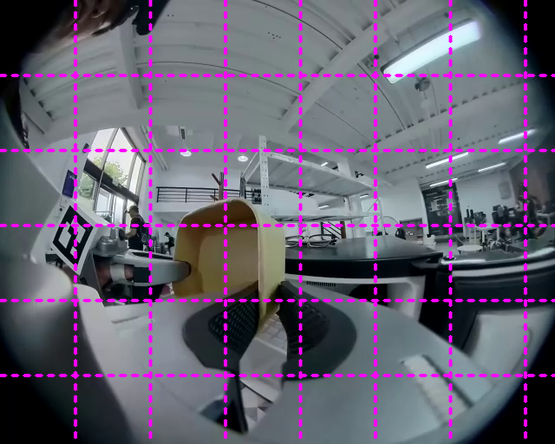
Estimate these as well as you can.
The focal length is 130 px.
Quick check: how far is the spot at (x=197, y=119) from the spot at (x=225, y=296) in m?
1.90
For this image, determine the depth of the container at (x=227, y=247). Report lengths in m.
0.15
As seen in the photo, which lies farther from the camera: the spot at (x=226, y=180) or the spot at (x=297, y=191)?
spot at (x=226, y=180)
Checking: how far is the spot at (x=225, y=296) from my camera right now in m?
0.08
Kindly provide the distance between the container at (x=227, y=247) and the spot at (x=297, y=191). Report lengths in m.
1.76
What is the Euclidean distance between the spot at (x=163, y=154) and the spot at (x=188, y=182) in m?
1.78
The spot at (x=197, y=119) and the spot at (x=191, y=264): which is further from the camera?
spot at (x=197, y=119)
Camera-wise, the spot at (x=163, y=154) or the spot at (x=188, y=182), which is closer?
spot at (x=163, y=154)
